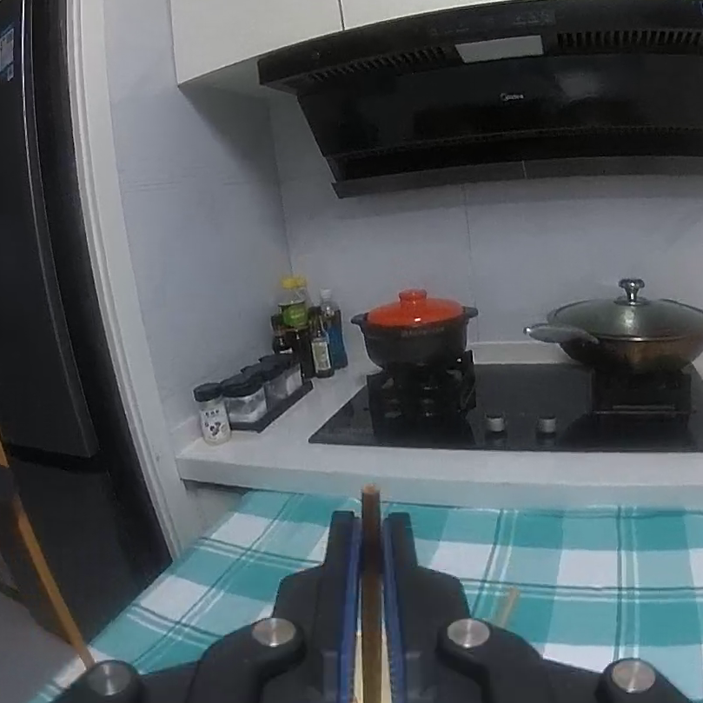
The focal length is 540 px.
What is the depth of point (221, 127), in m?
1.07
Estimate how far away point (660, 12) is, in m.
0.59
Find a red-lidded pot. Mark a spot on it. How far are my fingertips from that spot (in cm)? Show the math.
Where the fingertips would meet: at (371, 531), depth ≈ 12.9 cm
Red-lidded pot: at (412, 330), depth ≈ 96.3 cm
Ahead = object depth - fingertip depth = 96.3 - 12.9 = 83.4 cm
Right of the fingertips ≈ 8.1 cm
Down from the fingertips ≈ -13.4 cm
Straight-line distance = √(ahead² + right² + down²) = √(83.4² + 8.1² + (-13.4)²) = 84.9 cm
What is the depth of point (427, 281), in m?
1.27
